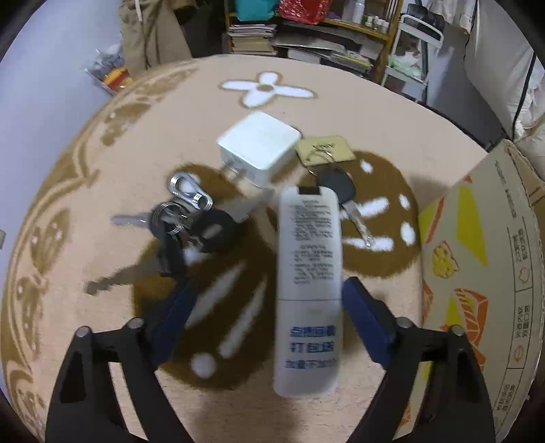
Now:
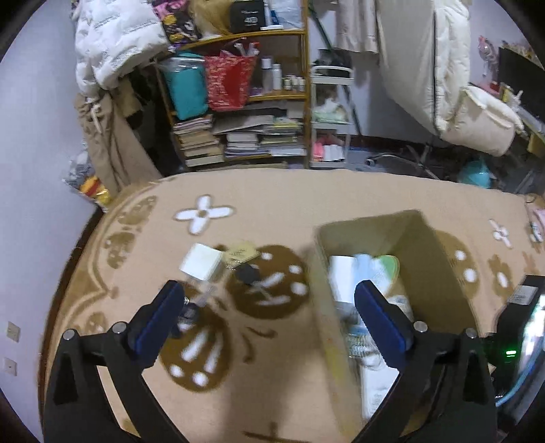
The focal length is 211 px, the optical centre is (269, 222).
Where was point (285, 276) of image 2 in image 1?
[391, 208]
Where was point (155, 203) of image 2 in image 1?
[194, 74]
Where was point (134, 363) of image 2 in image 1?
on the gripper
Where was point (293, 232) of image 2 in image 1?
[399, 151]
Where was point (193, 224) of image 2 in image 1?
[249, 95]
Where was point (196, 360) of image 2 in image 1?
[202, 326]
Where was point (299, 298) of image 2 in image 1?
[406, 248]
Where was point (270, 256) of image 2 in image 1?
[371, 170]
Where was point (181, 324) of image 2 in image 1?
[190, 252]
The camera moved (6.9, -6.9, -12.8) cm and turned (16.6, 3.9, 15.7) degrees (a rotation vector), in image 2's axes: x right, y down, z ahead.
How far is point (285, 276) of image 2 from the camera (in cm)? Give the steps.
Same point in image 1: (391, 208)
Lens distortion: too large to triangulate
Depth by eye ≈ 29.2 cm
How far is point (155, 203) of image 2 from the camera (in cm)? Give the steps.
Same point in image 1: (194, 74)
Lens distortion: too large to triangulate
Depth by eye ≈ 42.5 cm
